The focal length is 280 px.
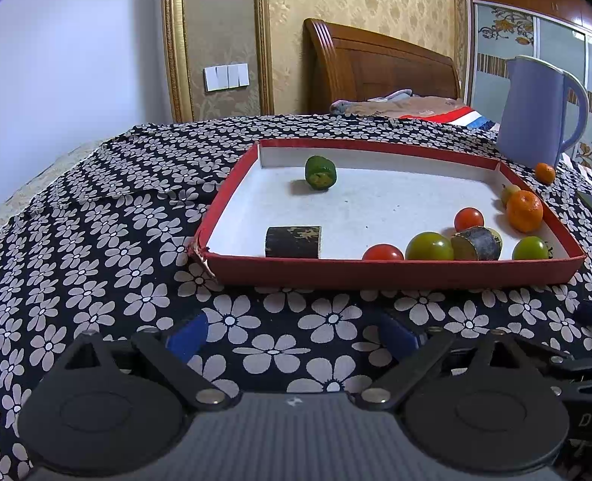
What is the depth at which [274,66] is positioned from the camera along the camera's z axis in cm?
100.9

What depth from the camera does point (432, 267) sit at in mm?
155

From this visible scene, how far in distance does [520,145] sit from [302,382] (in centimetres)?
58.8

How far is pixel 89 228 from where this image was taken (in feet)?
0.823

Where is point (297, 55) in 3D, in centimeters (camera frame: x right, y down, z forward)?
(0.8, -81.3, 105.1)

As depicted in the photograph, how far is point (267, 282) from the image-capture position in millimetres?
174

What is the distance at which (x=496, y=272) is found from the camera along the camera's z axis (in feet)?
0.514

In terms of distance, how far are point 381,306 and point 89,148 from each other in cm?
76.0

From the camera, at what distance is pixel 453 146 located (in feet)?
1.480

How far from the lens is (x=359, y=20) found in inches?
45.75

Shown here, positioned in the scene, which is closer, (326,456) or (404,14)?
(326,456)

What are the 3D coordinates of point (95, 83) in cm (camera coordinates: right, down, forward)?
(-65.0, -51.7, 63.4)

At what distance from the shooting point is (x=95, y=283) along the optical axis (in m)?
0.183

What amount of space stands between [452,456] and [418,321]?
0.434 ft

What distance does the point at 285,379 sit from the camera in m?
0.119

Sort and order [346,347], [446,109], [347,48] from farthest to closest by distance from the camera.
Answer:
[446,109]
[347,48]
[346,347]

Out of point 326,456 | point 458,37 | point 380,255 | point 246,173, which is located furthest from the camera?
point 458,37

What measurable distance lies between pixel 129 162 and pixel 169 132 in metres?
0.150

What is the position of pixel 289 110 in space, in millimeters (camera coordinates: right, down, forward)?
(-29, -578, 1157)

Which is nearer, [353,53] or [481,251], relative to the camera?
[481,251]

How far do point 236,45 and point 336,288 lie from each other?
3.345 ft

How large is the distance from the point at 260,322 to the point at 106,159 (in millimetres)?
506

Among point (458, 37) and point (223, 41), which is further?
point (458, 37)
